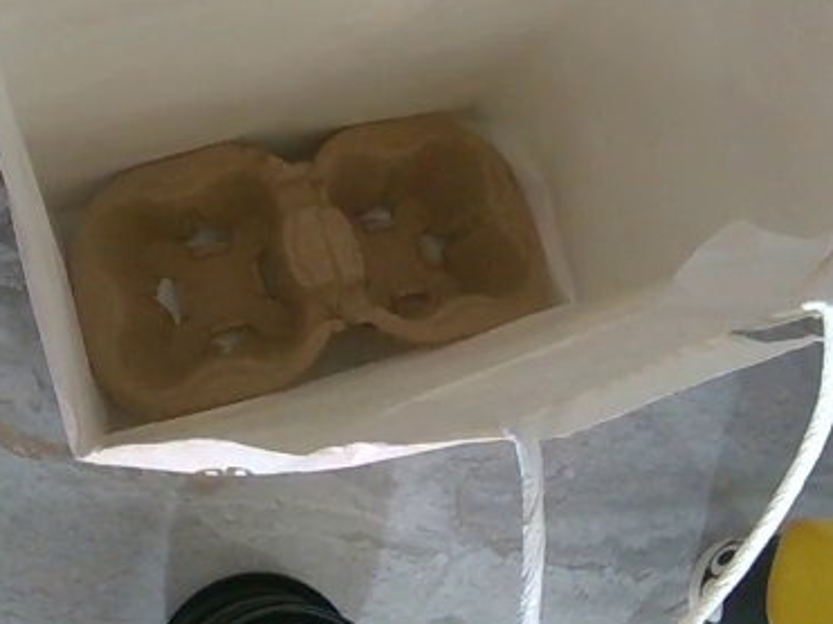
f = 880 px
Prompt: whats the distance gripper tips -> the brown pulp cup carrier
Give it in centimeters.
Response: 32.0 centimeters.

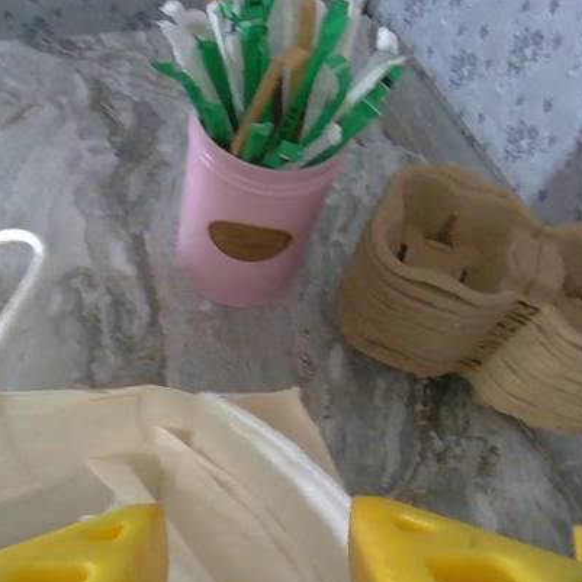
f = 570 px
Prompt: whats the distance gripper tips -> the pink straw cup
Give it in centimeters.
Response: 29.2 centimeters.

